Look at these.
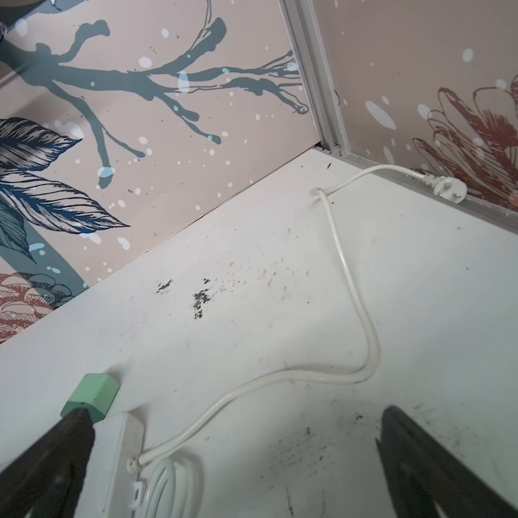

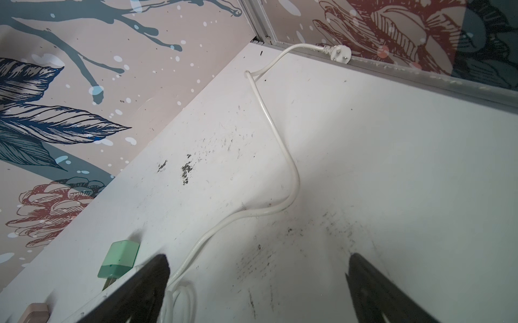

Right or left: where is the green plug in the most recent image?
left
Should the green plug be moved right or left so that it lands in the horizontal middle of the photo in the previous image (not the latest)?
right
